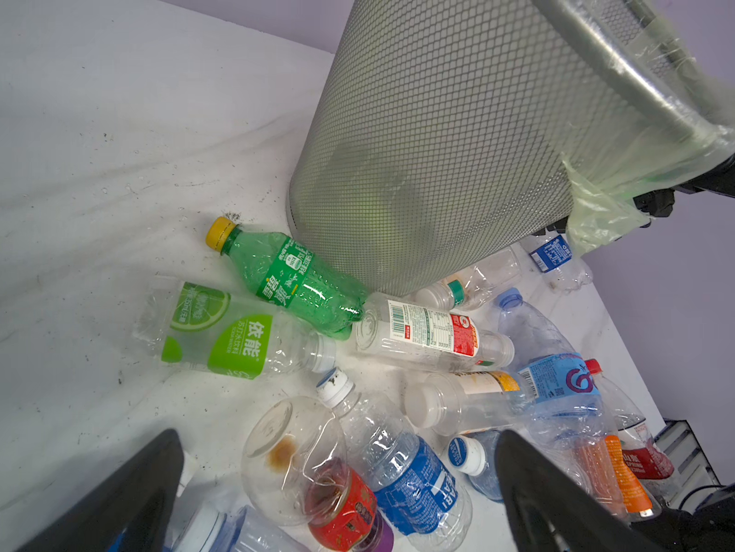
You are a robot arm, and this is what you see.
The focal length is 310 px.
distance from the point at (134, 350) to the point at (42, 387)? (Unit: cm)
The point at (42, 387) lies at a distance from the point at (134, 350) of about 5.8 cm.

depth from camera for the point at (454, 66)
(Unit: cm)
The camera sees the point at (454, 66) at a depth of 16.0 cm.

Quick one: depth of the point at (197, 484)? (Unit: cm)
In camera coordinates, the point at (197, 484) has a depth of 23.2 cm.

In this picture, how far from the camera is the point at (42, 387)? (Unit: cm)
In camera coordinates, the point at (42, 387) has a depth of 20.4 cm.

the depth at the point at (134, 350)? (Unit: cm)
The point at (134, 350) sits 24.0 cm from the camera.

